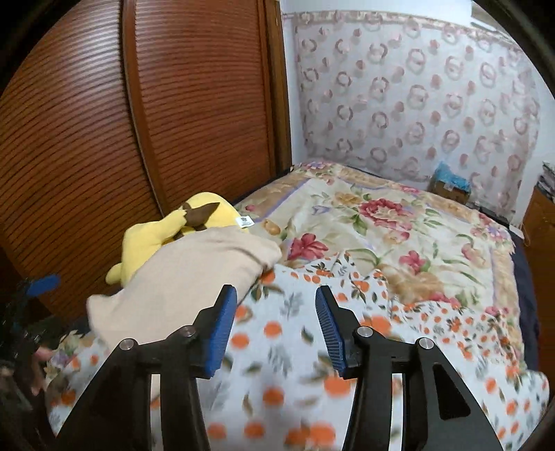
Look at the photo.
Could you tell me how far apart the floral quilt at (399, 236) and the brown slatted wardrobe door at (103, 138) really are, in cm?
It's about 110.6 centimeters.
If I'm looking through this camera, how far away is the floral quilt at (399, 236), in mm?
It's roughly 734 millimeters from the lens.
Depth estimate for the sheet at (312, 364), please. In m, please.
The camera is 0.200 meters from the sheet at (312, 364).
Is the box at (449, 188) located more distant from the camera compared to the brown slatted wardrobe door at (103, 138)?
yes
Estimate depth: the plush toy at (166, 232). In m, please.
Approximately 0.477 meters.
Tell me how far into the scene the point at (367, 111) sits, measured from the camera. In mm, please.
1396 millimeters from the camera.
